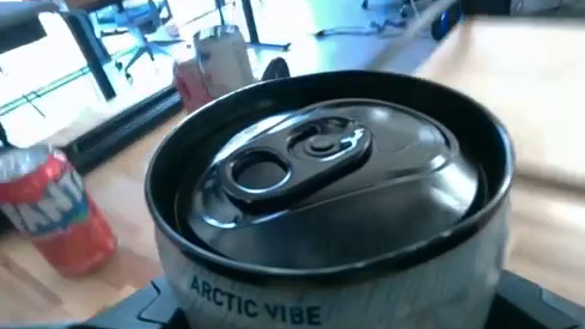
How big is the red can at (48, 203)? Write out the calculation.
Real size ≈ 12.8 cm
Edges: (8, 151), (96, 266)
Size in pixels = √((96 - 8)² + (266 - 151)²) = 145 px
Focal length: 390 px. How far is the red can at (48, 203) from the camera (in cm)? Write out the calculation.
Distance from the camera = focal length · real size / size in pixels = 390 · 12.8 / 145 = 34.4 cm
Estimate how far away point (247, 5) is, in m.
3.15
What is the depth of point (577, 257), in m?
0.31
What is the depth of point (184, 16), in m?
3.45
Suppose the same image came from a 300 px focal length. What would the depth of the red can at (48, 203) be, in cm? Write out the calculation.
Distance from the camera = focal length · real size / size in pixels = 300 · 12.8 / 145 = 26.5 cm
